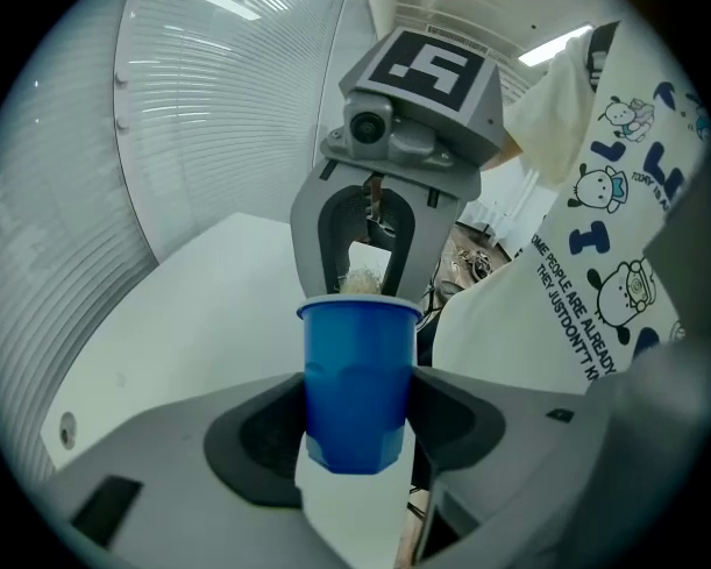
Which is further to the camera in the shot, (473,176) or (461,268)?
(461,268)

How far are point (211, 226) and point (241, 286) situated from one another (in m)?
0.341

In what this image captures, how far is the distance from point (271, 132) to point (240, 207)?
0.344 meters

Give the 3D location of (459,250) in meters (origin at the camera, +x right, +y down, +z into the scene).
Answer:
(1.835, -0.594, 2.815)

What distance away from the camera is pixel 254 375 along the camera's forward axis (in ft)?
0.667

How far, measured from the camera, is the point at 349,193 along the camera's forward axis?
0.308 ft

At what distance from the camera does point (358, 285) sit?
3.41 inches

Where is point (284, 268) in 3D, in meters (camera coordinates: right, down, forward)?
(-0.152, -0.035, 0.358)

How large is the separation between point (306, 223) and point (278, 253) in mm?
331

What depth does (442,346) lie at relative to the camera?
0.221 metres

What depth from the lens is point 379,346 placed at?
0.221 feet

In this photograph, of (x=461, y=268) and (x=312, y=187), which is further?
(x=461, y=268)

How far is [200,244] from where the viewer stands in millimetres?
348

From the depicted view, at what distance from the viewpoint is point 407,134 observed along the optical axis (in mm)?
73

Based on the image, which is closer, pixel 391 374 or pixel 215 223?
pixel 391 374

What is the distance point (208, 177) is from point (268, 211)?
379mm

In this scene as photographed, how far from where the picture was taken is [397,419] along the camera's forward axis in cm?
6.7
